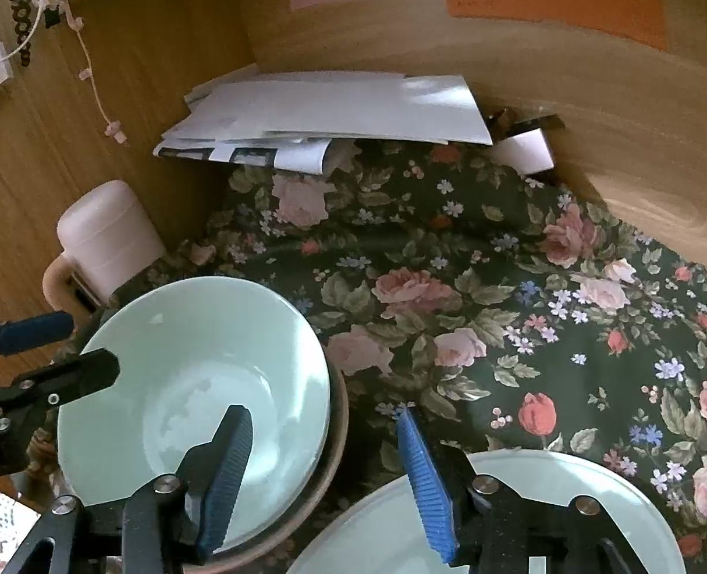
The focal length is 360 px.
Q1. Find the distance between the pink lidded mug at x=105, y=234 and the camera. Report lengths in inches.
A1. 9.5 in

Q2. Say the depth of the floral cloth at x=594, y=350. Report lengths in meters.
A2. 0.204 m

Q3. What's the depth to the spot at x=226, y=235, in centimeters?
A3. 35.9 cm

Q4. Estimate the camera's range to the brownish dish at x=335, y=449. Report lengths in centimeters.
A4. 14.0 cm

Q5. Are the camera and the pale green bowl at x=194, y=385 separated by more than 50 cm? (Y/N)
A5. N

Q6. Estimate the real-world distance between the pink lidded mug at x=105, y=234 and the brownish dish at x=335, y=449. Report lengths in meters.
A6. 0.247 m

